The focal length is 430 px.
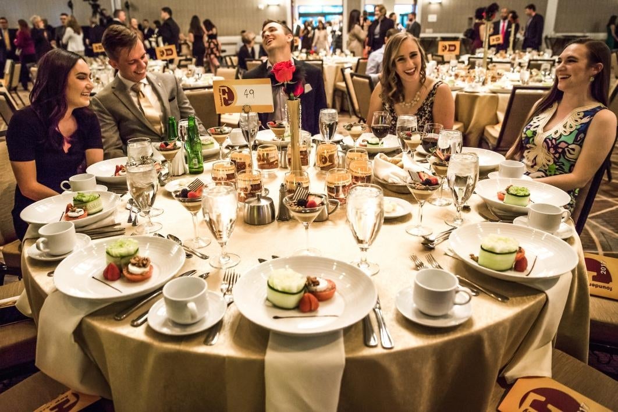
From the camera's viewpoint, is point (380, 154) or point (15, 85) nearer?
point (380, 154)

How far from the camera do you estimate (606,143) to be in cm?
203

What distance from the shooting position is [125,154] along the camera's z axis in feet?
8.80

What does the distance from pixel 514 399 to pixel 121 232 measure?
128cm

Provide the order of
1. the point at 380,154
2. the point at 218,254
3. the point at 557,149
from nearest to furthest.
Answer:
1. the point at 218,254
2. the point at 380,154
3. the point at 557,149

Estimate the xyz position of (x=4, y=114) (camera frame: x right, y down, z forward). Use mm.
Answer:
(-2368, -714, 3363)

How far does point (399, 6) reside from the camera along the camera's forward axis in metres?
16.0

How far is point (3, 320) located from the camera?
163 centimetres

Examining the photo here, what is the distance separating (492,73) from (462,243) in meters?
5.08

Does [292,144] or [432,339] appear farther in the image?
[292,144]

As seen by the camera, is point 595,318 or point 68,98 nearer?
point 595,318

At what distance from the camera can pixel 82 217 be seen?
1454 mm

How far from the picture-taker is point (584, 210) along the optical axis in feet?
7.12

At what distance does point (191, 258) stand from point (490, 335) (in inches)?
32.4

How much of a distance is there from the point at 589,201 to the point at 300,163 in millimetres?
1538

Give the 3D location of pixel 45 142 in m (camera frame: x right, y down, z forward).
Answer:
(-1.31, -0.32, 2.15)

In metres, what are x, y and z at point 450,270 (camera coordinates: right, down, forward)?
(0.39, 0.18, 1.19)

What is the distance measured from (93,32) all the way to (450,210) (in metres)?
11.0

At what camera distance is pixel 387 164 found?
69.9 inches

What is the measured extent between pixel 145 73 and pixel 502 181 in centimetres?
226

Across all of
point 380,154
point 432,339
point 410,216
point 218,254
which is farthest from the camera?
point 380,154

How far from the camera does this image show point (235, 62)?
1038cm

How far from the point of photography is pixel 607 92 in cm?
220
